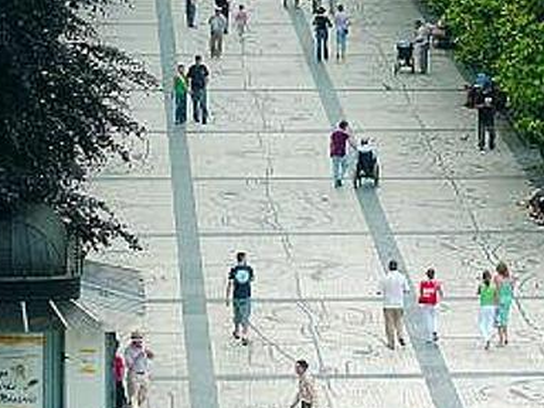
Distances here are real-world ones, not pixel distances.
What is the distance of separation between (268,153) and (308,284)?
42.2ft

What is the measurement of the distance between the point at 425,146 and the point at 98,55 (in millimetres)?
21462

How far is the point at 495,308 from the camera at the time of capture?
58876 mm

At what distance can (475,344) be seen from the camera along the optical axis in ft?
195

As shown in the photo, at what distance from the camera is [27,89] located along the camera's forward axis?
5365 centimetres

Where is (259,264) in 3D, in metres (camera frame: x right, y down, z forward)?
(-0.22, 1.12, 65.84)

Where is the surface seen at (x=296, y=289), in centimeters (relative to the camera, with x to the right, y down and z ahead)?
(45, 155, 6380)

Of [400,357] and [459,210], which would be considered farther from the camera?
[459,210]

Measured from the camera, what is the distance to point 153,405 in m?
55.7

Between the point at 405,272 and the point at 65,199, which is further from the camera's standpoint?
the point at 405,272

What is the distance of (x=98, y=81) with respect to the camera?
55.9m

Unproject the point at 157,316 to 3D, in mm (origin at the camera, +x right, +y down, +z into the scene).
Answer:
(-1986, 1962, 61571)

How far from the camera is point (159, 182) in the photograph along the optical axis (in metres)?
73.6

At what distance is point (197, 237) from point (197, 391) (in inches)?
465

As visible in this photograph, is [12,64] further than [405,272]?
No

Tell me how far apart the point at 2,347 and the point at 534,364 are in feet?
34.1

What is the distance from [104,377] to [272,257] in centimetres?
1443

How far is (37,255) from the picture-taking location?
5213 cm

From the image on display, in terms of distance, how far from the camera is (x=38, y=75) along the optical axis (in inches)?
2129

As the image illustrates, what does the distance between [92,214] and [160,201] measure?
1488 cm

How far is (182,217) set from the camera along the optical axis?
230 feet
